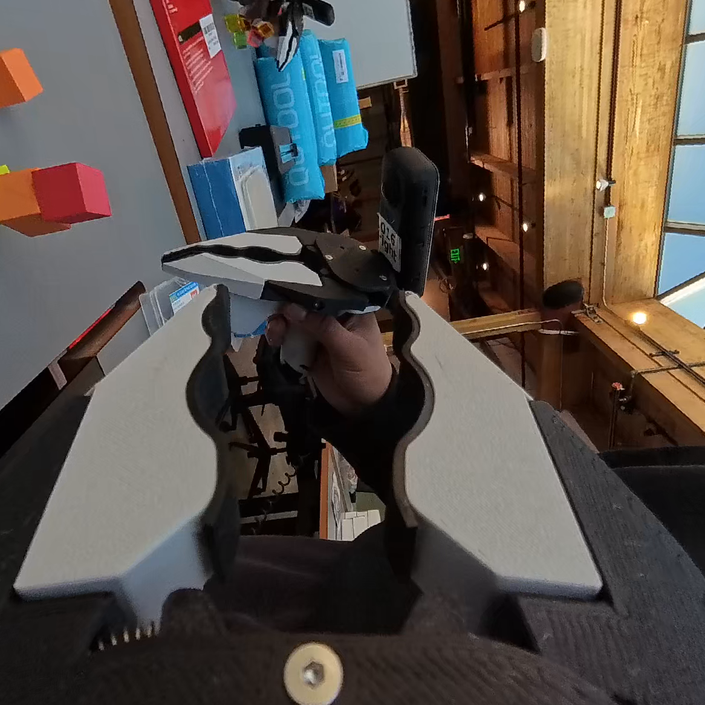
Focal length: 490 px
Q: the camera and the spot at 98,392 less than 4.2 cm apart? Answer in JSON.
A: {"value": false}
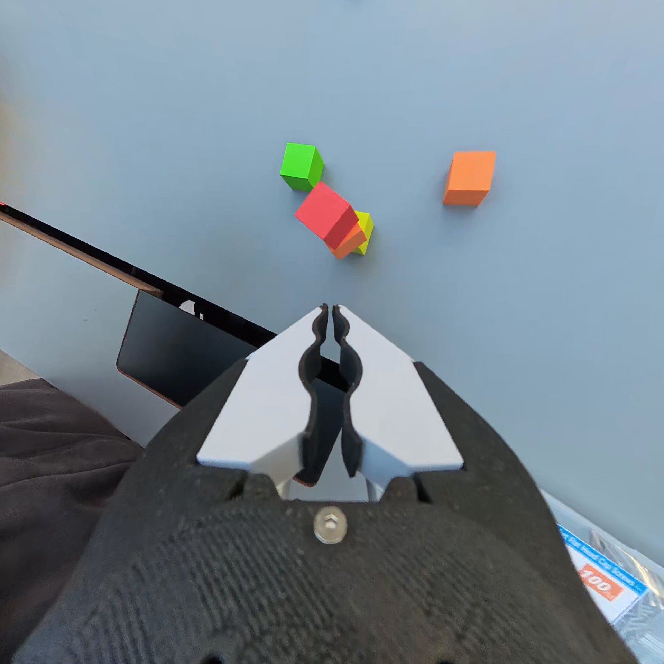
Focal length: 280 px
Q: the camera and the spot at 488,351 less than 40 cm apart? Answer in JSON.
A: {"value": true}
